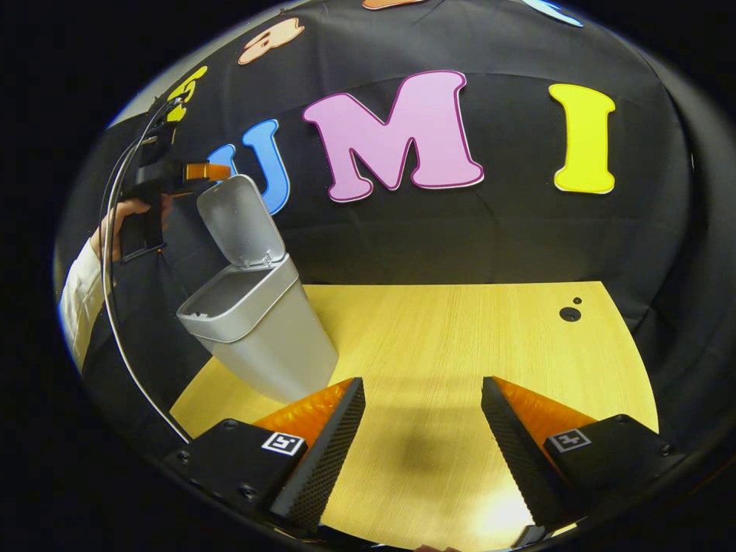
[request] Checking: how far is the wooden desktop seen at <455, 345> from my camera right now? Reply in plain English.
[reply] Somewhere near 46.3 centimetres.
[request] Checking: how far is the surface at <596, 305> from my camera right now? Reply in plain English.
[reply] Somewhere near 39.0 centimetres.
[request] Checking: how far is the surface at <241, 270> from my camera right now? Reply in plain English.
[reply] Somewhere near 47.4 centimetres.
[request] Checking: how far is the surface at <527, 200> from my camera right now? Reply in plain English.
[reply] Somewhere near 39.3 centimetres.
[request] Checking: how far is the surface at <326, 301> from my camera right now? Reply in plain English.
[reply] Somewhere near 74.4 centimetres.
[request] Checking: how far is the surface at <611, 278> from my camera right now? Reply in plain English.
[reply] Somewhere near 40.7 centimetres.
[request] Is distance camera to the surface at <415, 245> smaller than 30 centimetres?
[reply] no
